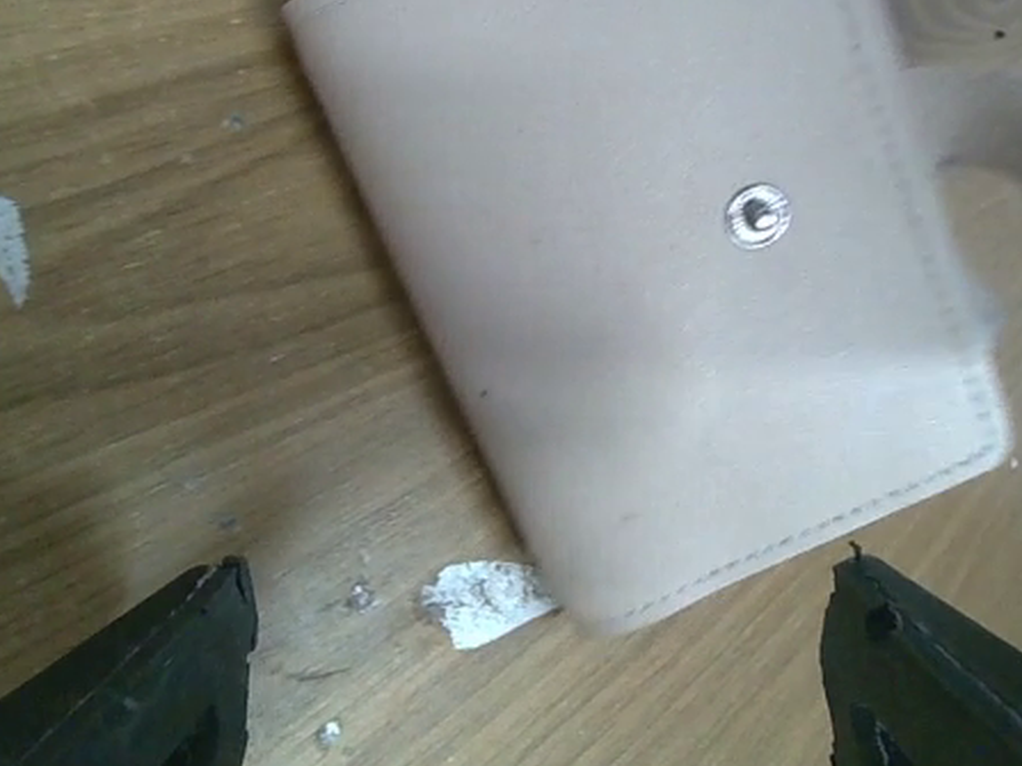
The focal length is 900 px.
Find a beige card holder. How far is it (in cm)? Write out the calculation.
Position in the image: (620, 122)
Endpoints: (426, 329), (909, 110)
Size in the image = √((909 − 426)² + (329 − 110)²) = 530 px
Real size ≈ 7.5 cm
Distance from the camera = focal length × real size ÷ size in the image = 900 × 7.5 ÷ 530 = 12.7 cm
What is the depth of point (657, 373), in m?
0.131
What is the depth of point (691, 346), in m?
0.130
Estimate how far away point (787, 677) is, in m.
0.186
